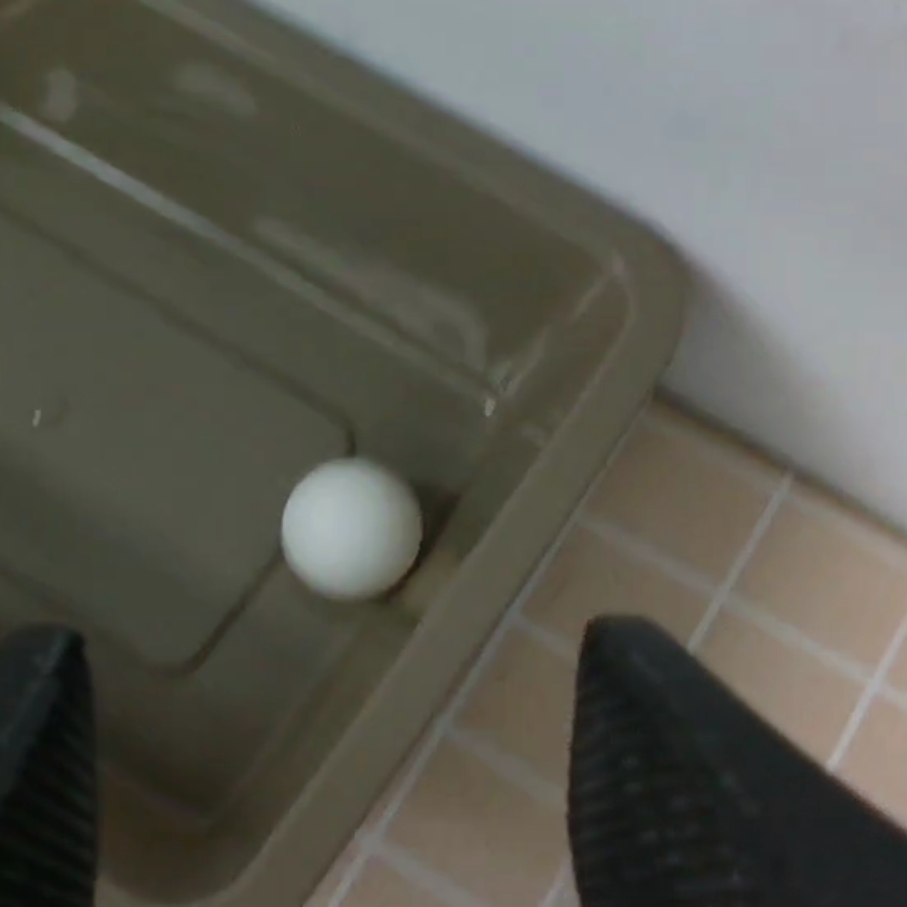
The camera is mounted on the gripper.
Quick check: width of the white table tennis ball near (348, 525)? My estimate is 4.0 cm.
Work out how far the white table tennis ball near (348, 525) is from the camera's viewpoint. The white table tennis ball near (348, 525) sits about 41.2 cm away.
